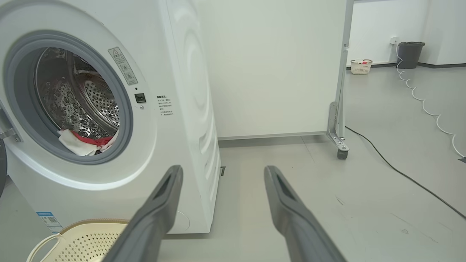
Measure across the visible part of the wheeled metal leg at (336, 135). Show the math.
True span: about 24.6 cm
Edge pixels: (329, 109), (342, 158)
Span in the image = sqrt((342 - 329)^2 + (158 - 109)^2) = 51 px
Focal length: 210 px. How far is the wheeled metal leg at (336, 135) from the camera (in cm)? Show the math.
Depth = focal length * true span / span in the image = 210 * 24.6 / 51 = 101.3 cm
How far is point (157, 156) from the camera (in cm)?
50.2
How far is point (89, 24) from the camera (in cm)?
38.4
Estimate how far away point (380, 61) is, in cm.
249.9
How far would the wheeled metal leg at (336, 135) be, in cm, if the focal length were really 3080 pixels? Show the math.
Depth = focal length * true span / span in the image = 3080 * 24.6 / 51 = 1485.6 cm
